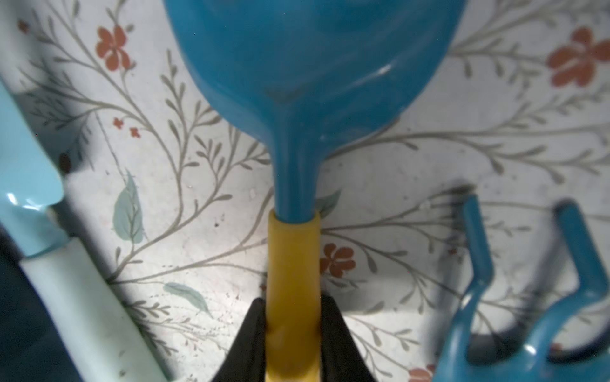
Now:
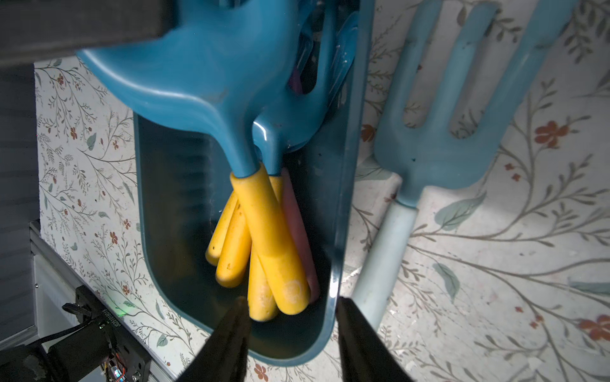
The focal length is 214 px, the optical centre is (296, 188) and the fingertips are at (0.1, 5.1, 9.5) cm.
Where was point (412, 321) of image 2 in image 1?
[202, 358]
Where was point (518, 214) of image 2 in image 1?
[175, 178]
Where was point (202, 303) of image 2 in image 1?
out of view
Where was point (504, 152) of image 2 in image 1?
[99, 106]
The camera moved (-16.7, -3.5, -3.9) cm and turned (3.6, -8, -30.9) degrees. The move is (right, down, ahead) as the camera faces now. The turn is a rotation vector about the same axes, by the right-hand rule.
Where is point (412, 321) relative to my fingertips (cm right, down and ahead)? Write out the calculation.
In image 1: (202, 358)
Lens distortion: small
With the camera's turn undone = (202, 358) rotated by (-3.6, 8, 30.9) degrees = (158, 302)
Shift in x = 158 - 412 = -254 px
Pixels from centre = 158 - 296 = -138 px
Depth = (focal length * move right - pixels from centre * move ahead) / shift = (214 * (-16.7) - (-138) * (-3.9)) / (-254) = (-3573.8 - 538.2) / (-254) = -4112 / (-254) = 16.2 cm
Right of the camera ~ 8.8 cm
Down from the camera ~ 9.4 cm
From the fingertips = (right, down, depth) - fingertips = (8.8, 9.4, 16.2) - (0.1, 5.1, 9.5) = (8.7, 4.3, 6.7) cm
Between the fingers? no
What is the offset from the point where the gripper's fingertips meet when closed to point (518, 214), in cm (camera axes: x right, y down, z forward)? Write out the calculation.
In image 1: (175, 178)
Lens distortion: small
With the camera's turn undone = (175, 178) rotated by (-3.6, 8, 30.9) degrees = (228, 142)
Shift in x = 228 - 518 = -290 px
Pixels from centre = 228 - 296 = -68 px
Depth = (focal length * move right - pixels from centre * move ahead) / shift = (214 * (-16.7) - (-68) * (-3.9)) / (-290) = (-3573.8 - 265.2) / (-290) = -3839 / (-290) = 13.2 cm
Right of the camera = (x - centre x) * depth / focal length = (518 - 296) * 13.2 / 214 = 13.7 cm
Down from the camera = (y - centre y) * depth / focal length = (214 - 188) * 13.2 / 214 = 1.6 cm
From the fingertips = (right, down, depth) - fingertips = (13.7, 1.6, 13.2) - (0.1, 5.1, 9.5) = (13.6, -3.5, 3.7) cm
Between the fingers? no
